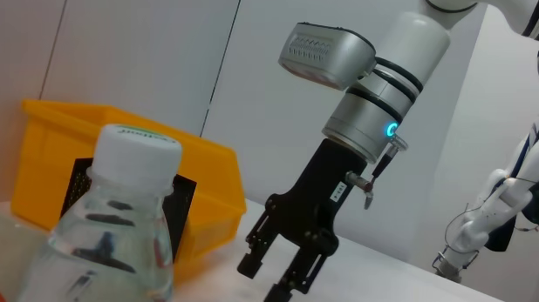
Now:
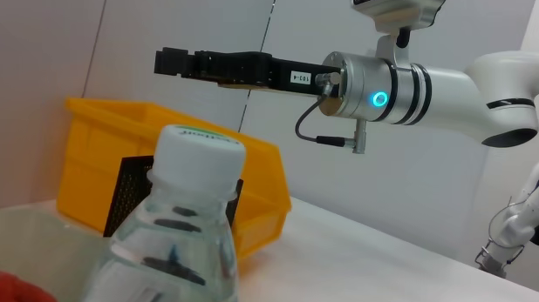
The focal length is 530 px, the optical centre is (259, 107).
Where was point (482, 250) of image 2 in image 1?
[439, 255]
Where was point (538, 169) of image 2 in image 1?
[493, 177]
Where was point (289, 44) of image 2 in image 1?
[252, 51]
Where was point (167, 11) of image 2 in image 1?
[128, 15]
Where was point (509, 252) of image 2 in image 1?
[465, 257]
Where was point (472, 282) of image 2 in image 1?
[420, 283]
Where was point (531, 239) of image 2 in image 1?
[485, 245]
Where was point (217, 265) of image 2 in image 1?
[152, 256]
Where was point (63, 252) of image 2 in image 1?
[12, 252]
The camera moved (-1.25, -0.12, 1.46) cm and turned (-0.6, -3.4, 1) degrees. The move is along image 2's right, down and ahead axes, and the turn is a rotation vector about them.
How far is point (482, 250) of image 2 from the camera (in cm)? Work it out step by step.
In image 1: (439, 255)
Lens distortion: small
With the camera's turn undone = (439, 255) rotated by (0.6, 3.4, -1) degrees = (477, 249)
Shift in x = 477 - 482 = -5 px, too small to triangulate
Estimated depth ≈ 203.3 cm
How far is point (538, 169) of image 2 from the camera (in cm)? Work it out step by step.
In image 1: (493, 177)
Lens distortion: small
With the camera's turn undone = (493, 177) rotated by (0.6, 3.4, -1) degrees = (532, 169)
Shift in x = 532 - 538 = -6 px, too small to triangulate
Estimated depth ≈ 203.8 cm
